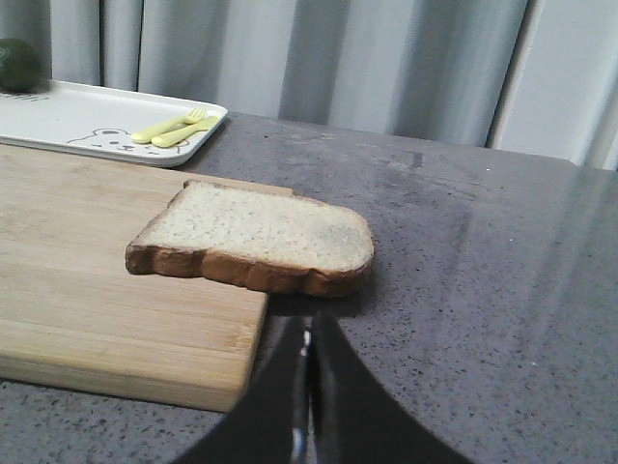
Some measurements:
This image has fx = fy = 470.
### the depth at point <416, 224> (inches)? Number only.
16.7

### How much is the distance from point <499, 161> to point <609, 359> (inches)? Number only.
16.9

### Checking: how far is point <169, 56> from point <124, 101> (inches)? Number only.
4.5

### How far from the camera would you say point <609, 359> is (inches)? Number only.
11.0

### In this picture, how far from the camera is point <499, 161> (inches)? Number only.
26.3

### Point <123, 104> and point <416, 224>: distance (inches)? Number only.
17.7

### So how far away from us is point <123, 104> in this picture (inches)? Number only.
25.8

